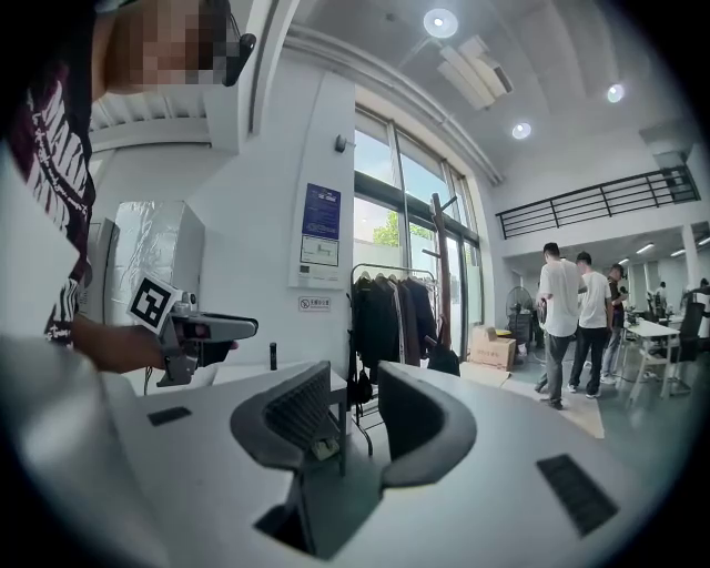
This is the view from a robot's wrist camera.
more distant of the pole @ x=444, y=277 / the bag @ x=445, y=359: pole
measured distance the pole @ x=444, y=277 to the bag @ x=445, y=359 (meters): 0.32
sensor-to-point x=426, y=161 distance (meters): 2.96
point x=429, y=276 depth (from camera) (meters): 1.77
range to point x=395, y=388 (meters): 0.09
lens-to-point x=464, y=290 distance (meters): 2.83
point x=442, y=331 depth (meters): 0.62
depth to point x=362, y=184 (meters): 1.80
